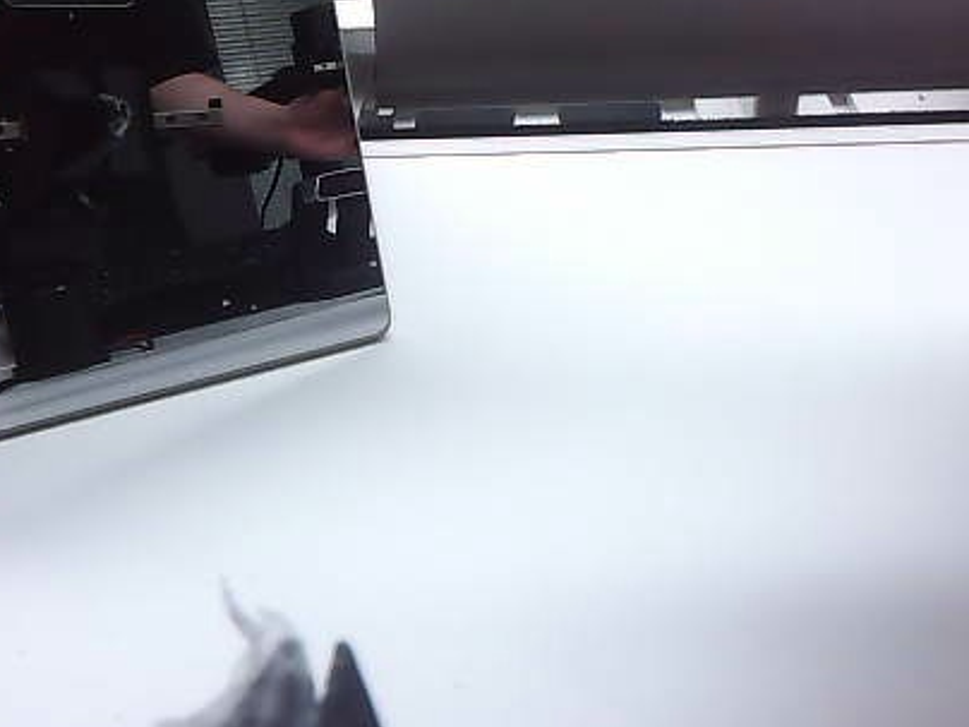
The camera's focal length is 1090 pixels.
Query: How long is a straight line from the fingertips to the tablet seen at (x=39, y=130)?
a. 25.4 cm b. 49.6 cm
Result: a
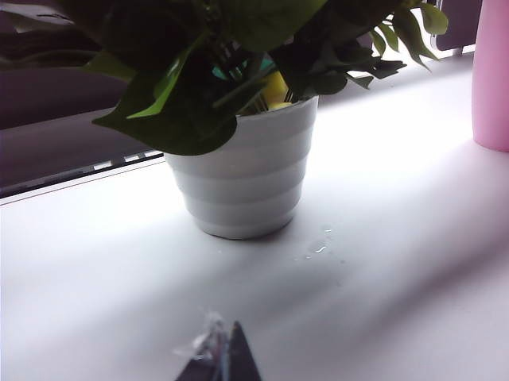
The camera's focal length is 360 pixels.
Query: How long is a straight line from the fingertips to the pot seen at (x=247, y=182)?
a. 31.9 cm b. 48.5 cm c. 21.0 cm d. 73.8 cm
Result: c
